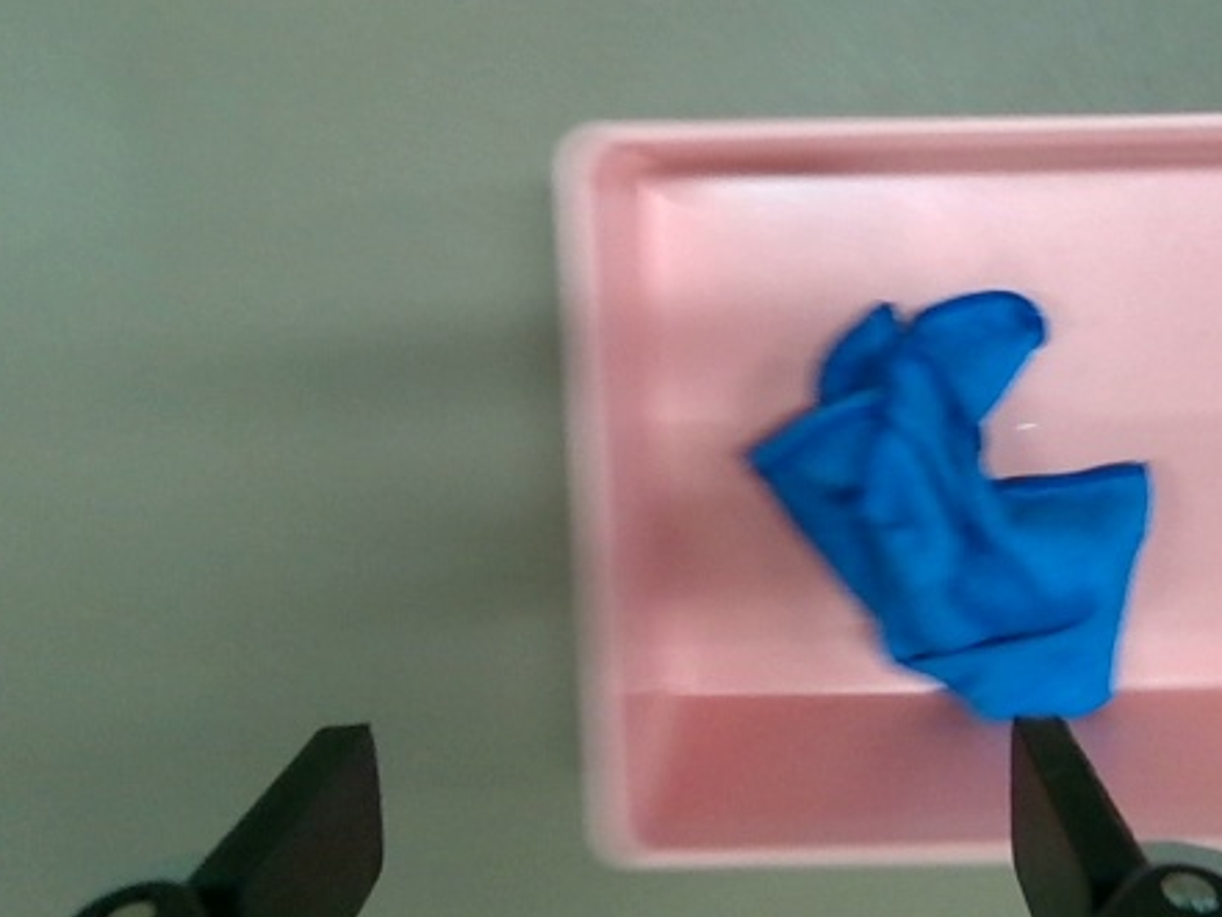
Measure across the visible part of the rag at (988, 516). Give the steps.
Real size: about 17.2 cm
Opposite edges: (851, 327), (1113, 688)
Size in the image = sqrt((1113 - 851)^2 + (688 - 327)^2) = 446 px
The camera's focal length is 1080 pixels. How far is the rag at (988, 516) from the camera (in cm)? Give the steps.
Distance = focal length * real size / size in the image = 1080 * 17.2 / 446 = 41.7 cm
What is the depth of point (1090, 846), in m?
0.12
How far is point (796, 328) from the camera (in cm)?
41.9
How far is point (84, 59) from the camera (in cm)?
41.0
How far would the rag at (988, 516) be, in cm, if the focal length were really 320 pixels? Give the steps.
Distance = focal length * real size / size in the image = 320 * 17.2 / 446 = 12.3 cm
